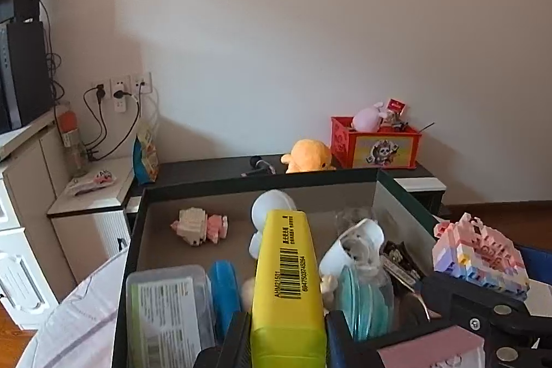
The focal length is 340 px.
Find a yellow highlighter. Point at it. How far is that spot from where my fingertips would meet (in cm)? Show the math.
Where the fingertips would meet: pixel (284, 321), depth ≈ 13.1 cm
Yellow highlighter: pixel (288, 332), depth ≈ 10.4 cm
Forward = object depth − fingertip depth = 10.4 − 13.1 = -2.7 cm
Right of the fingertips ≈ 0.1 cm
Down from the fingertips ≈ -0.4 cm
Straight-line distance = √(forward² + right² + down²) = √((-2.7)² + 0.1² + (-0.4)²) = 2.7 cm
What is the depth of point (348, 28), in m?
1.152
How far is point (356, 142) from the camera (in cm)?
120.6
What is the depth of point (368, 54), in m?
1.223
